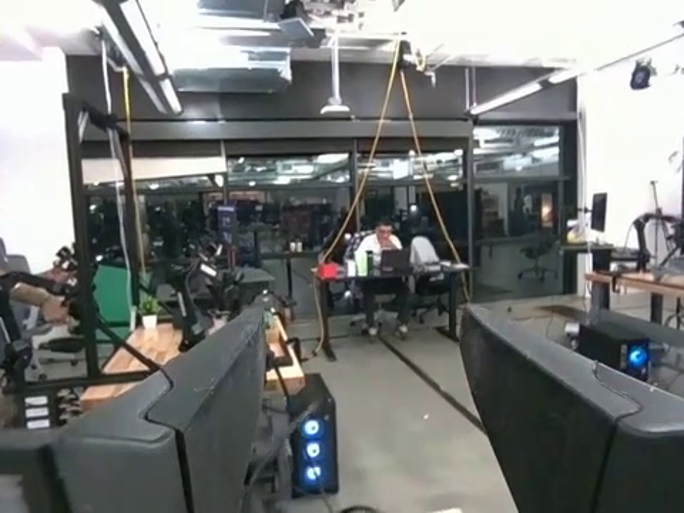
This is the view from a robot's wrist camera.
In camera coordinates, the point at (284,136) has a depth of 473.4 cm.
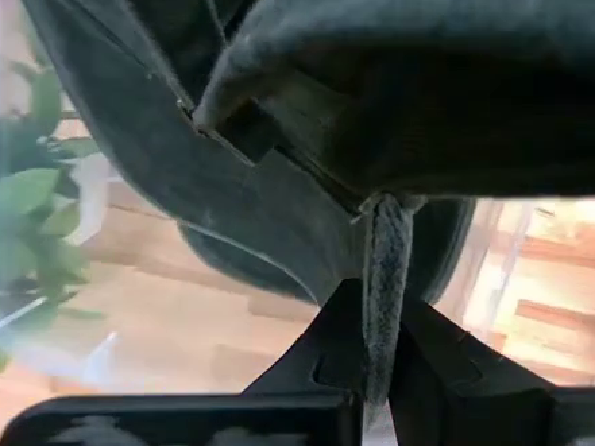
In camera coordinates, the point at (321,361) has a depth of 6.6 cm.
